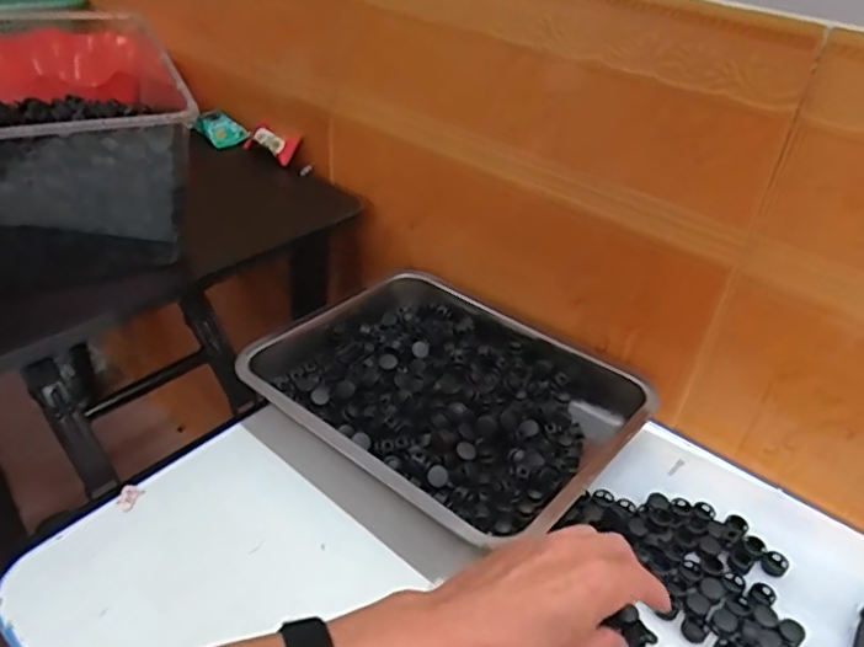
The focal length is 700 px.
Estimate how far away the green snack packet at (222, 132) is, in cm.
85.4
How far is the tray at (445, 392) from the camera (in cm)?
62.7
